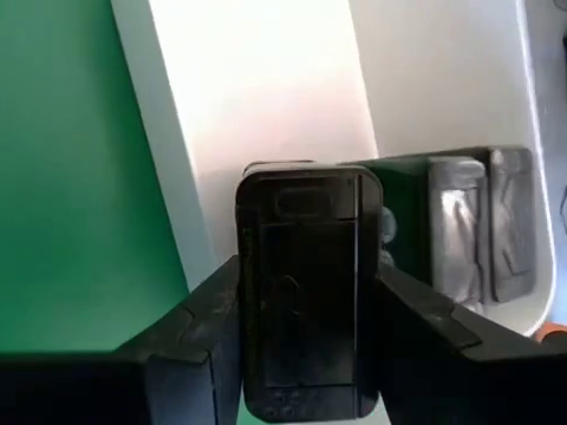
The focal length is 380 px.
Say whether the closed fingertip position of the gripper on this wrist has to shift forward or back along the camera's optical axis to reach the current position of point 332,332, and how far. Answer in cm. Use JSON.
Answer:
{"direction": "back", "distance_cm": 2.1}

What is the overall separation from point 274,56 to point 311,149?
0.049 meters

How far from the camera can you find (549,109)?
7.537 feet

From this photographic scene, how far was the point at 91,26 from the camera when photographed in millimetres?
145

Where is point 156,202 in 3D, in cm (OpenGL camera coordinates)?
(-5.4, 0.4, -16.0)

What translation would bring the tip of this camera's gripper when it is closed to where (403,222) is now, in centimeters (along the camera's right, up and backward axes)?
(3.8, 1.5, -2.9)

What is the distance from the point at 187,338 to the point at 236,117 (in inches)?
5.20

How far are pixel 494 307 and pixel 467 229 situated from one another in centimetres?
3.0

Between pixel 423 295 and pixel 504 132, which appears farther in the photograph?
pixel 504 132

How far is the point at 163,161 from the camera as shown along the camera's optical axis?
14.9 centimetres

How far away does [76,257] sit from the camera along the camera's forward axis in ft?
0.471

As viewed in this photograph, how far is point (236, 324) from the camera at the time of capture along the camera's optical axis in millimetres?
84

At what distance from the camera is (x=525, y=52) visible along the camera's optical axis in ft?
0.568

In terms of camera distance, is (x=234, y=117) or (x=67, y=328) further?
(x=234, y=117)

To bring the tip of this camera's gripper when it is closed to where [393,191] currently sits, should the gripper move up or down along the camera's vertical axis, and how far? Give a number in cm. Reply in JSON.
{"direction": "up", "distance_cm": 2.6}

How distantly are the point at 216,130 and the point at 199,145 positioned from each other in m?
0.011

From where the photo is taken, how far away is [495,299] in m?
0.140

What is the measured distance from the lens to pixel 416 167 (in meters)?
0.136

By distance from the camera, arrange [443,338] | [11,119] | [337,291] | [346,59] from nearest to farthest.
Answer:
[443,338]
[337,291]
[11,119]
[346,59]

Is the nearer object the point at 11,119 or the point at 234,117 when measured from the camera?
the point at 11,119

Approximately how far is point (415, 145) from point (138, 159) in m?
0.141

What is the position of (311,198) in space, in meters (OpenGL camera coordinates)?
(0.006, 0.003, -0.085)

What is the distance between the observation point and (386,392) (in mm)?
84

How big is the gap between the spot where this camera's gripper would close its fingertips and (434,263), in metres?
0.050

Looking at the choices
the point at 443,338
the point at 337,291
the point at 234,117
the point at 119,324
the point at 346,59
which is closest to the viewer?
the point at 443,338

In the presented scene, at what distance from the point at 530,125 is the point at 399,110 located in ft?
0.206

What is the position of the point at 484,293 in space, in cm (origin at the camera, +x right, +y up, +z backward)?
(7.0, -2.8, -13.7)
